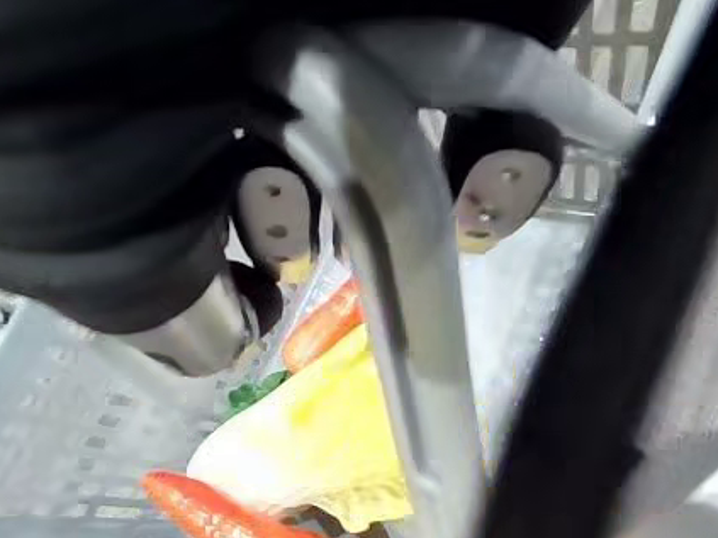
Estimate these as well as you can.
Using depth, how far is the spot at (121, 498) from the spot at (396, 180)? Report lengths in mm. About 331 millimetres.
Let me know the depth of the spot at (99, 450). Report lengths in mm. About 293 millimetres.
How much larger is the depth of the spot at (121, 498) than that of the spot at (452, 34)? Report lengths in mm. About 239 millimetres.
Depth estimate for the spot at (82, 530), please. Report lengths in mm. About 279 millimetres.
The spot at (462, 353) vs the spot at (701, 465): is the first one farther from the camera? No.
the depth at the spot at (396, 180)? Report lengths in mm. About 65 millimetres.
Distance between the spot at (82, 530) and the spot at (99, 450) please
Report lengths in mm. About 46 millimetres.
